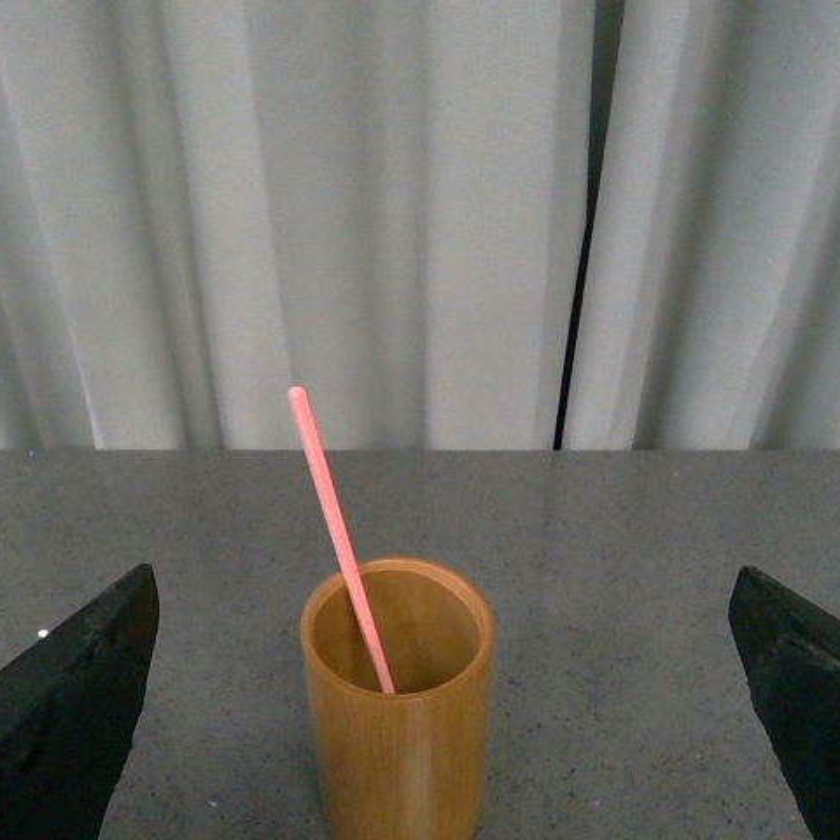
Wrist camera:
Looking at the image, the chopstick at x=338, y=539 is positioned relative to the holder at x=396, y=716 in this vertical direction: up.
In the image, the sideways direction toward the chopstick at x=338, y=539 for the gripper is left.
